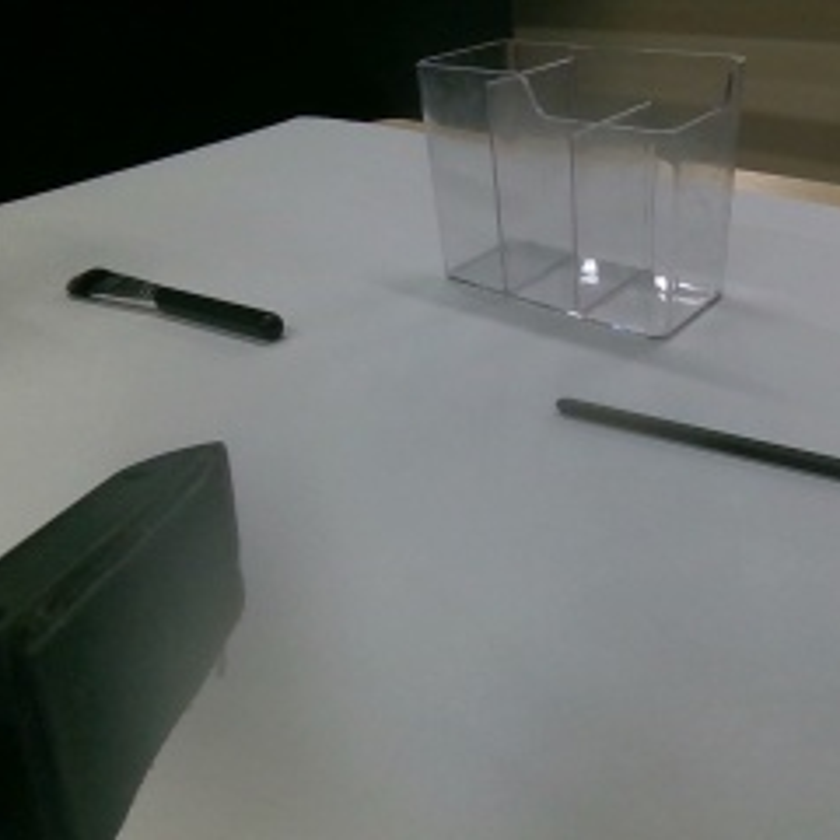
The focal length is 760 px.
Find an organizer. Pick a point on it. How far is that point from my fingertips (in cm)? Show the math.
Where the fingertips would meet: at (594, 462), depth ≈ 11.2 cm
Organizer: at (582, 183), depth ≈ 29.6 cm
Forward = object depth - fingertip depth = 29.6 - 11.2 = 18.4 cm
Right of the fingertips ≈ 1.0 cm
Down from the fingertips ≈ -9.8 cm
Total distance = √(forward² + right² + down²) = √(18.4² + 1.0² + (-9.8)²) = 20.9 cm
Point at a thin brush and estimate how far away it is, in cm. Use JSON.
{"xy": [775, 460], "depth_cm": 24.4}
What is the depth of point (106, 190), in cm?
53.7
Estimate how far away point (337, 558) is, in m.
0.222
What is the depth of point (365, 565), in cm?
21.8
